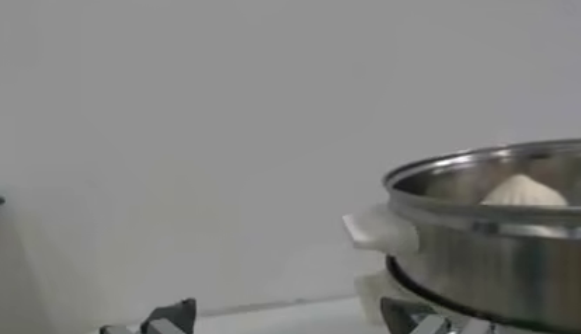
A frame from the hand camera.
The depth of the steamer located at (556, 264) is 25.0 centimeters.
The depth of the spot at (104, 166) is 65.0 centimeters.
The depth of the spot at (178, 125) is 65.1 centimeters.
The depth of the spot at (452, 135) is 67.5 centimeters.
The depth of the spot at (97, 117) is 64.2 centimeters.
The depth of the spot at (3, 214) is 64.7 centimeters.
